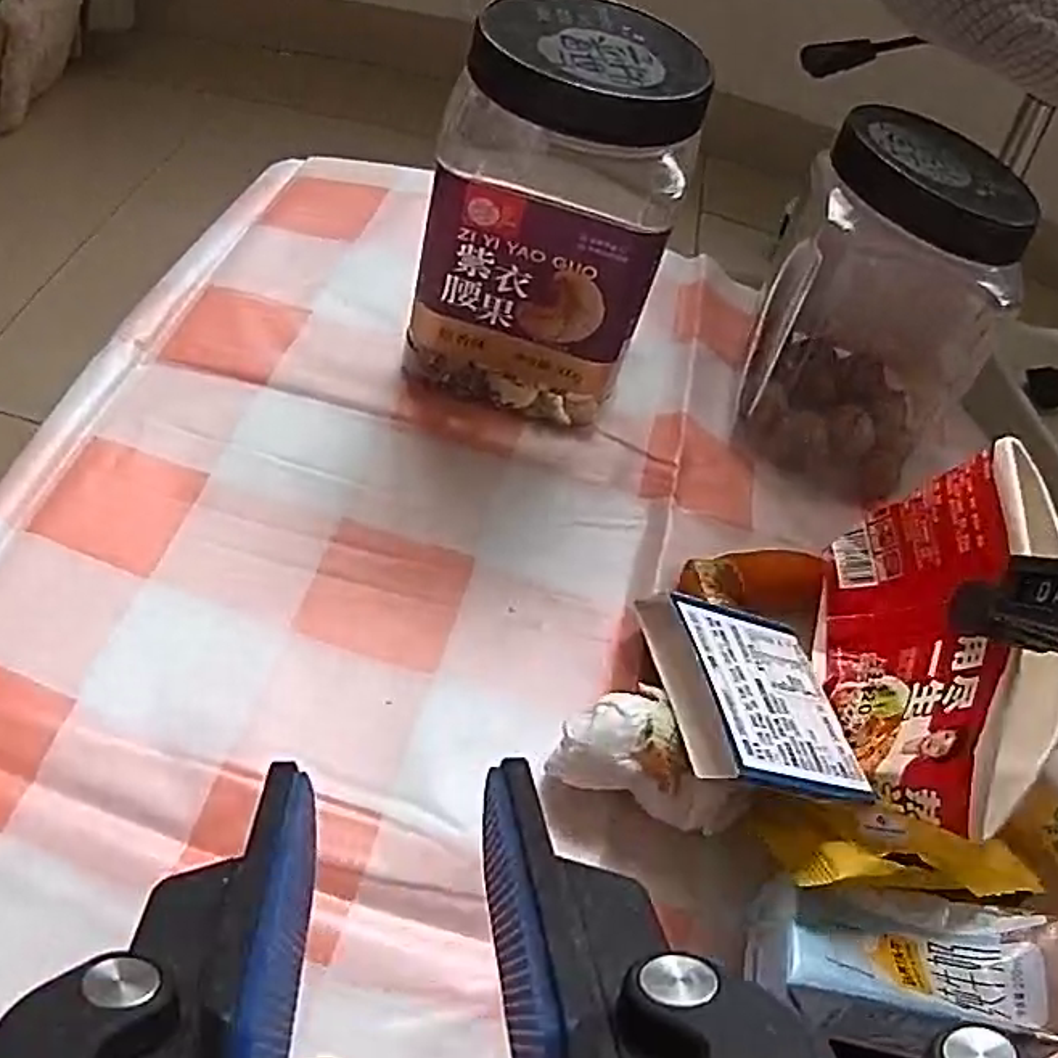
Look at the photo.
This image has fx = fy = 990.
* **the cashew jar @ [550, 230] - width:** 3.6 inches
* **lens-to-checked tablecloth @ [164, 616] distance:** 13.9 inches
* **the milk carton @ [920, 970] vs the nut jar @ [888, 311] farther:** The nut jar
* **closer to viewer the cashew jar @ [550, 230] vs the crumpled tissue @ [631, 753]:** The crumpled tissue
